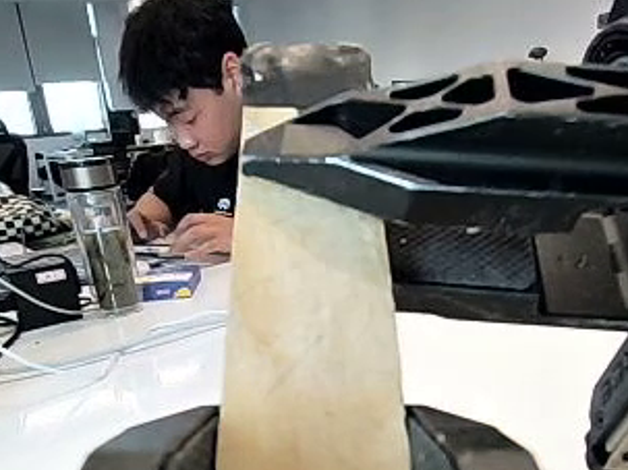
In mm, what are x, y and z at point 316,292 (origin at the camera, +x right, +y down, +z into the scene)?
(0, 9, 98)

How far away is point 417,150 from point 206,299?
2.402 ft

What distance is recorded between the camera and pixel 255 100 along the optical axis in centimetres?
16.6

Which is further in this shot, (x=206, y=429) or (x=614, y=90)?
(x=614, y=90)

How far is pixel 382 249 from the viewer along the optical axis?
0.102 m

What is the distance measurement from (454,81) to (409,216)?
0.076ft

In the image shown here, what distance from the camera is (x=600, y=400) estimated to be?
138 millimetres

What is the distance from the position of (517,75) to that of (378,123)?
0.023 meters

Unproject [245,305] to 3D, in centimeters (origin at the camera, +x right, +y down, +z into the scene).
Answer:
(-1.1, 1.1, 9.8)

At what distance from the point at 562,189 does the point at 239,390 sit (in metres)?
0.060

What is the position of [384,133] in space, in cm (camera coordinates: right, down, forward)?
(1.1, -1.5, 10.6)

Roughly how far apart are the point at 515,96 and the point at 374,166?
27mm

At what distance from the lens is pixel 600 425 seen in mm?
134

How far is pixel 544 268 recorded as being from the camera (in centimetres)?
14.3

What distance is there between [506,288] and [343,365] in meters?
0.065

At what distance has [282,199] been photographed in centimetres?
10.9

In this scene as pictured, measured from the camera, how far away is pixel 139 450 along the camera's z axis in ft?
0.238

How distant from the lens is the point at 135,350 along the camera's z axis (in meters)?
0.639

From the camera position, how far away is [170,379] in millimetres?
550
